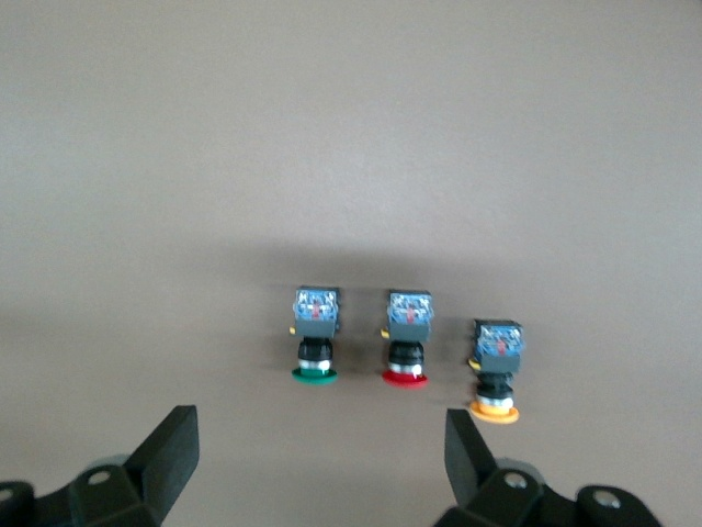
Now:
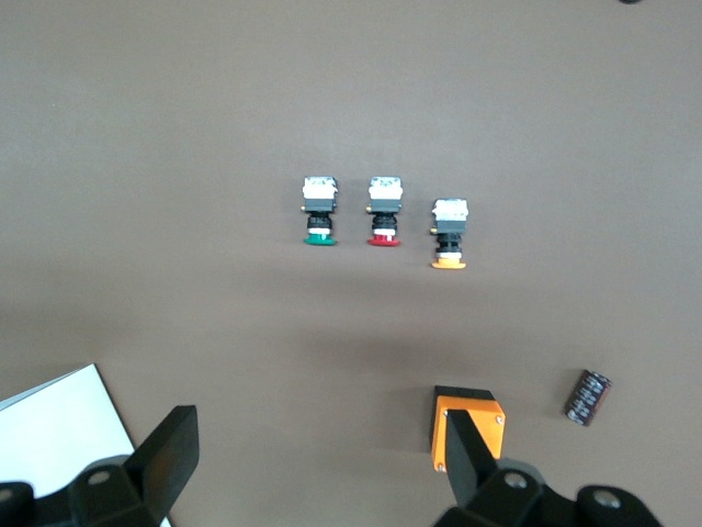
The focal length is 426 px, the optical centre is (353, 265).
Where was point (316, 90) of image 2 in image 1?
[314, 164]
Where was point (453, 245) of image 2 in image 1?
[502, 388]
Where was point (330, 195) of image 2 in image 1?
[332, 317]
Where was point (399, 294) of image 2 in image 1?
[423, 443]
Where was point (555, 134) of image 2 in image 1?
[642, 235]
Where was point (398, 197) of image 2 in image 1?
[427, 321]
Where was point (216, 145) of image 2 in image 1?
[172, 234]
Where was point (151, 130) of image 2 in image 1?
[81, 209]
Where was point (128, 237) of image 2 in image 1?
[46, 355]
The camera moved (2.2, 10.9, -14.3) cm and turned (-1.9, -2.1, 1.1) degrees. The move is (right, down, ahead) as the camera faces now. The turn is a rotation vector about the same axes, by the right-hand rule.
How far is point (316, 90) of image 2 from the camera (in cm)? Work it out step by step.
Same point in image 1: (314, 164)
Lens distortion: small
Without the rotation = (314, 164) rotated by (1.9, 2.1, -1.1) degrees = (327, 150)
Parallax in y = 150 - 90 = 60 px
Pixels from centre = 150 - 265 = -115 px
Depth = (focal length * move down - pixels from centre * move ahead) / parallax = (426 * 10.9 - (-115) * (-14.3)) / 60 = (4643.4 - 1644.5) / 60 = 2998.9 / 60 = 50.0 cm
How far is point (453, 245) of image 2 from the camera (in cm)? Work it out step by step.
Same point in image 1: (502, 388)
Lens distortion: small
Without the rotation = (502, 388) rotated by (1.9, 2.1, -1.1) degrees = (521, 371)
Parallax in y = 371 - 245 = 126 px
Pixels from centre = 371 - 265 = 106 px
Depth = (focal length * move down - pixels from centre * move ahead) / parallax = (426 * 10.9 - 106 * (-14.3)) / 126 = (4643.4 - (-1515.8)) / 126 = 6159.2 / 126 = 48.9 cm
